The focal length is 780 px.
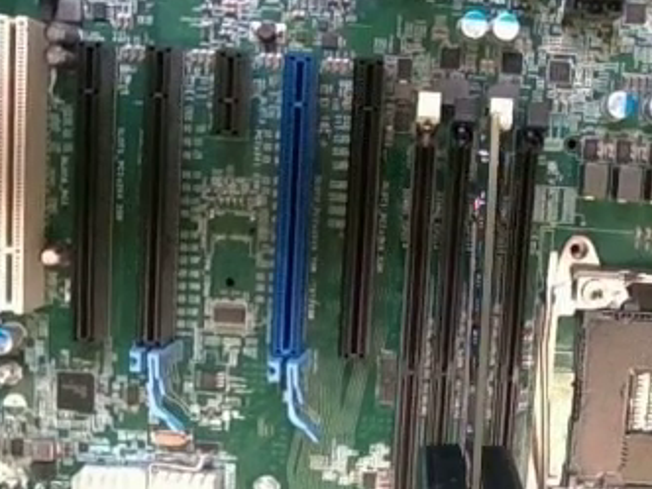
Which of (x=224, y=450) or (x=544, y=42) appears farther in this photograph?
(x=224, y=450)

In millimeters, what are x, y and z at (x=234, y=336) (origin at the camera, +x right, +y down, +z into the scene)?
(-28, 29, 247)

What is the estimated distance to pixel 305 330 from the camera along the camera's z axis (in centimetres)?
24.3

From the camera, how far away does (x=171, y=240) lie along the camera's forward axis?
0.24m

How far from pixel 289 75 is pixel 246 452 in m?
0.12

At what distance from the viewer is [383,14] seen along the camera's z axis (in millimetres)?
234

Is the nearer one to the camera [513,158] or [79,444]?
[513,158]

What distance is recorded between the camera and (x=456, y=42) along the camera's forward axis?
0.23 metres

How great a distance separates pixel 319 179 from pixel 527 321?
0.08 metres

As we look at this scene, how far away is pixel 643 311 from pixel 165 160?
0.15m

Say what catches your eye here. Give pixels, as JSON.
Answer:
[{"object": "ram", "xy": [484, 281]}]

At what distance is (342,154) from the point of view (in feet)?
0.78

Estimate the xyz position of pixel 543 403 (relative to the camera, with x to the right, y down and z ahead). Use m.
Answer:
(0.068, 0.050, 0.238)

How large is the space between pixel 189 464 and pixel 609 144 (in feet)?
0.54

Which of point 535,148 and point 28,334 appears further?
point 28,334

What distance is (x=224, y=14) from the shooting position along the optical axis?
238mm

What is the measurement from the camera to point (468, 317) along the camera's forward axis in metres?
0.24

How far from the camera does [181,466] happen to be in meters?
0.24
